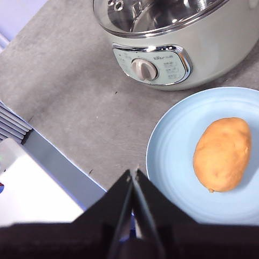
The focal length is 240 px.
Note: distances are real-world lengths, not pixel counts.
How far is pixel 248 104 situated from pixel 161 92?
0.14 meters

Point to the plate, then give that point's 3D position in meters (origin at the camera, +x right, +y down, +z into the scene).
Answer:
(172, 157), at (0.063, 0.041, 0.354)

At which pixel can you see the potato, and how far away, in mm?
(222, 154), 273 mm

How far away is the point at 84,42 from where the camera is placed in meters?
0.59

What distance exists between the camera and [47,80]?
1.894 ft

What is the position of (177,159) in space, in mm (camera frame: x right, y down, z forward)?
(70, 43, 351)

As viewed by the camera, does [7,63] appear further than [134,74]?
Yes

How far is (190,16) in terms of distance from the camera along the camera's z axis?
285 millimetres

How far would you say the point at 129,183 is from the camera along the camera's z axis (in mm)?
111

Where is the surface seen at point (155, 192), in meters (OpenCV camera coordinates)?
(0.011, 0.026, 0.102)

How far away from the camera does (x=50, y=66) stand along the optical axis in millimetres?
601

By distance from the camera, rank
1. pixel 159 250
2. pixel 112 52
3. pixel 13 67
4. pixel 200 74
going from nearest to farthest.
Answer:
pixel 159 250 < pixel 200 74 < pixel 112 52 < pixel 13 67

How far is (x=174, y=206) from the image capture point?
0.297 ft

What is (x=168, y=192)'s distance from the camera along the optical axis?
33.1 centimetres

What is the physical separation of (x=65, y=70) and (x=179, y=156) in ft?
1.17

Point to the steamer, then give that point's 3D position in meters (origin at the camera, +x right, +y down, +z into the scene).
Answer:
(226, 48), at (0.128, -0.108, 0.321)

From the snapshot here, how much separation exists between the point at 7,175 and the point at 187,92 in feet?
1.24

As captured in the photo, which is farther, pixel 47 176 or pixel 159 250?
pixel 47 176

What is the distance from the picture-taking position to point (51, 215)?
0.41 metres

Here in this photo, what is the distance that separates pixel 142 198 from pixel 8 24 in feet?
4.92
